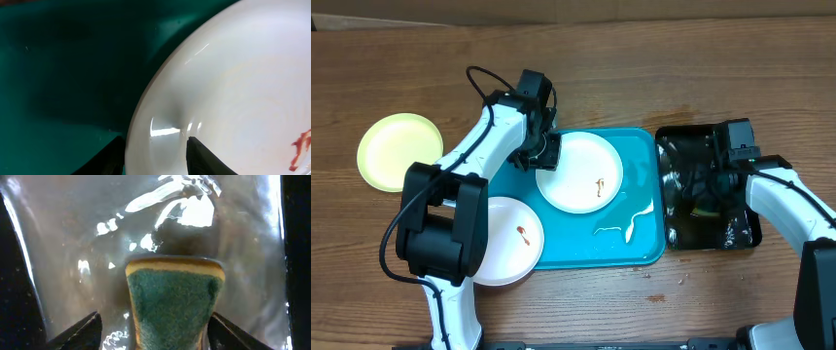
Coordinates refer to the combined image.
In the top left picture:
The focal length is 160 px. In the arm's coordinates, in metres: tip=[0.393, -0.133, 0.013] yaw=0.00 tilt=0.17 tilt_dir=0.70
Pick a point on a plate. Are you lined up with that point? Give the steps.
Plate: pixel (233, 98)
Where the gripper would land: (154, 139)
Gap right in the picture ≈ 0.051 m
Gap up in the picture ≈ 0.025 m
Picture right, in the arm's axes = (cos(yaw), sin(yaw)) = (cos(0.00), sin(0.00)) = (1.000, 0.000)
Picture up, in the arm's axes = (-sin(yaw), cos(yaw)) = (0.000, 1.000)
Move = gap right * picture right + gap up * picture up = 0.051 * (1.000, 0.000) + 0.025 * (0.000, 1.000) = (0.051, 0.025) m
New position = tip + move = (0.393, -0.133) + (0.051, 0.025) = (0.444, -0.108) m
Distance to move = sqrt(0.051^2 + 0.025^2) = 0.057 m
Lined up (within 0.02 m)? 0.057 >= 0.02, so no
